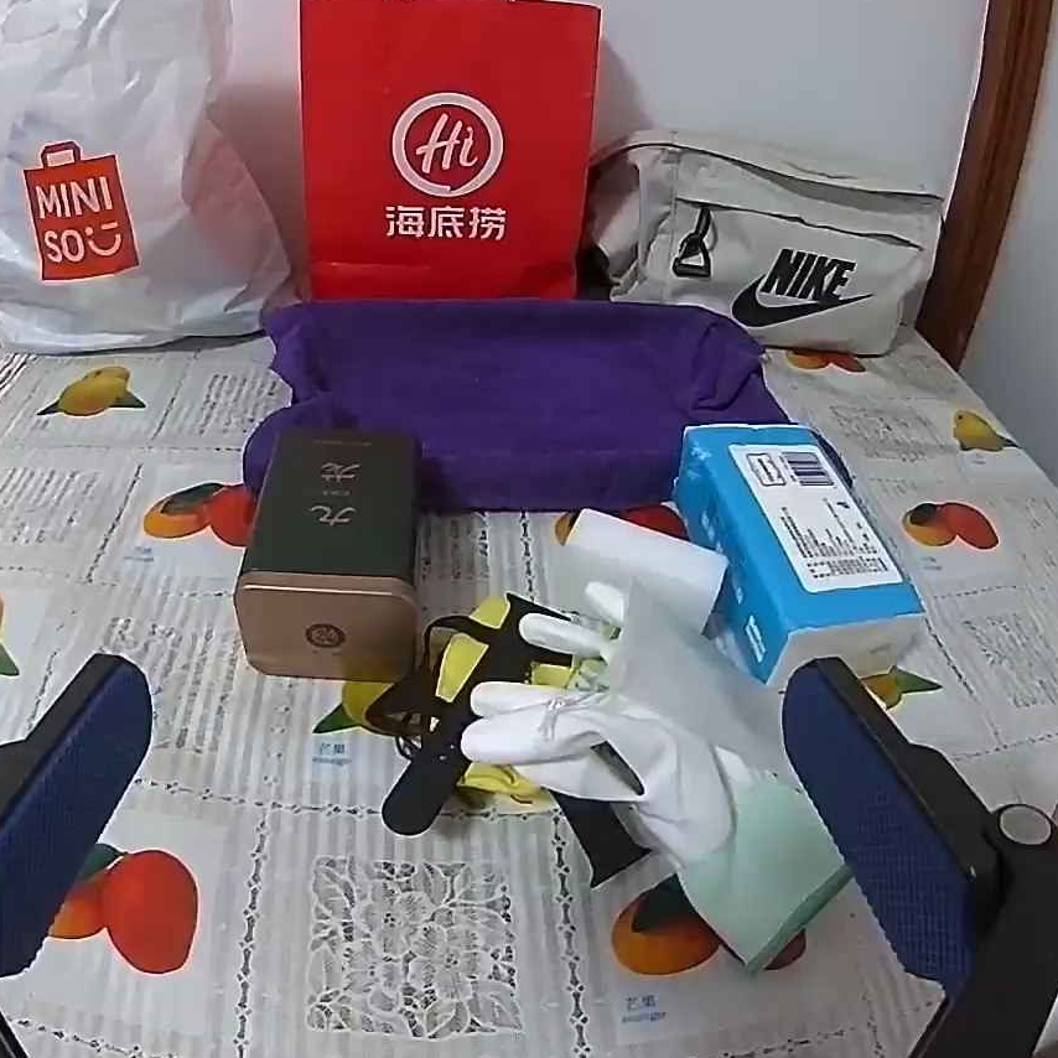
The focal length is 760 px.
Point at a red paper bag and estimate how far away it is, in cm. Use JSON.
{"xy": [451, 144], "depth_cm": 55.9}
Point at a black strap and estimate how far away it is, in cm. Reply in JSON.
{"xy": [439, 732], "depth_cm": 29.8}
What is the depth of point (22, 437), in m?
0.482
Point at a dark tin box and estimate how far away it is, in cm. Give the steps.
Position in the image: (333, 559)
Endpoints: (244, 555), (416, 555)
Span in pixels = 416 - 244 = 172 px
Physical span ≈ 7.8 cm
Depth = focal length × physical span / span in pixels = 760 × 7.8 / 172 = 34.5 cm
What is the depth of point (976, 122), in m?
0.674
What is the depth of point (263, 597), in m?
0.319
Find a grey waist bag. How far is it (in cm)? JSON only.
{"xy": [779, 249], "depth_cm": 60.5}
